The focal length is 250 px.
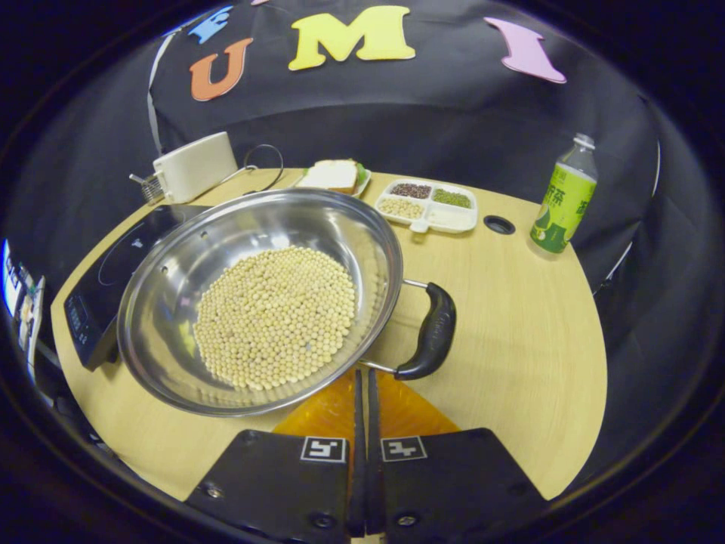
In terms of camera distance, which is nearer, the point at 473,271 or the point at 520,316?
the point at 520,316

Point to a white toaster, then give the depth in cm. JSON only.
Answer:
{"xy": [193, 168], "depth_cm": 44.3}

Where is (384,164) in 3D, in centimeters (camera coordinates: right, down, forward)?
(5.8, -32.7, 59.1)

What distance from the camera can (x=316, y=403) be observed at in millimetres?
99

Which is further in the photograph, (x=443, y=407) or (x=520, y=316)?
(x=520, y=316)

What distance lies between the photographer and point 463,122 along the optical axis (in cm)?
43.7

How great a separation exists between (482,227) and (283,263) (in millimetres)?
290

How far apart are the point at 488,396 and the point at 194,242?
0.348m

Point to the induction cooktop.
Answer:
[103,295]

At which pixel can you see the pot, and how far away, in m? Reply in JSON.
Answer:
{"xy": [269, 302], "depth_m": 0.213}

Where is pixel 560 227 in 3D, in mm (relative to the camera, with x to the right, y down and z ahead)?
(249, -65, 225)

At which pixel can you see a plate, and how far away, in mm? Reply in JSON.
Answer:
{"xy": [365, 183], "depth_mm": 434}

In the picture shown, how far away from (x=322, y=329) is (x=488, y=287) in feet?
0.608

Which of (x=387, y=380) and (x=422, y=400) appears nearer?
(x=422, y=400)

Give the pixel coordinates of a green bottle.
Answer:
(565, 198)

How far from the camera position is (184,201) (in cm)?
46.7

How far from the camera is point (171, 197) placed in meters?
0.447

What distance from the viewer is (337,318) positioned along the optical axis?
196mm

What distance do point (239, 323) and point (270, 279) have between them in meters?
0.059

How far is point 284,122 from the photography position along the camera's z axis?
55.3 cm

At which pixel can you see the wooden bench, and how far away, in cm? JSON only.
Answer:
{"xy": [518, 340], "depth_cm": 19.1}

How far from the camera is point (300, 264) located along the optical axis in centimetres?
23.9

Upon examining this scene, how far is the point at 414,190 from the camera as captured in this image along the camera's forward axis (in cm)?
41.4
